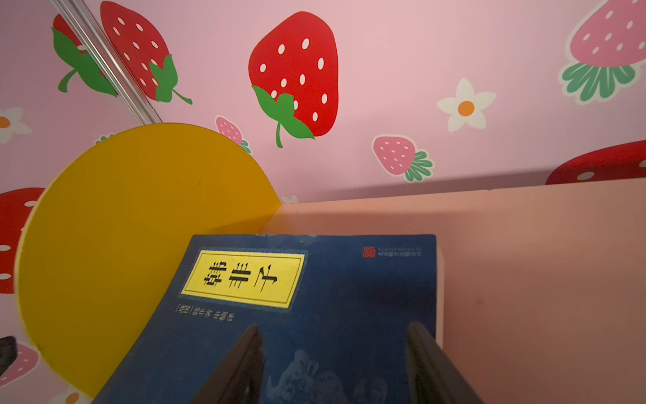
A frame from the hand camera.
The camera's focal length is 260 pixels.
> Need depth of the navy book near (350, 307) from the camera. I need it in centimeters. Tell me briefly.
About 13.0 cm.
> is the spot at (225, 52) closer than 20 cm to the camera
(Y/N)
N
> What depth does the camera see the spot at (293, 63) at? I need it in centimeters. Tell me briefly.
The spot at (293, 63) sits about 40.0 cm away.
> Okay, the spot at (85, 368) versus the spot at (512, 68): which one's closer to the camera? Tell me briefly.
It looks like the spot at (85, 368) is nearer.
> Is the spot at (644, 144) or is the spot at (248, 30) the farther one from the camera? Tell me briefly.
The spot at (248, 30) is farther.
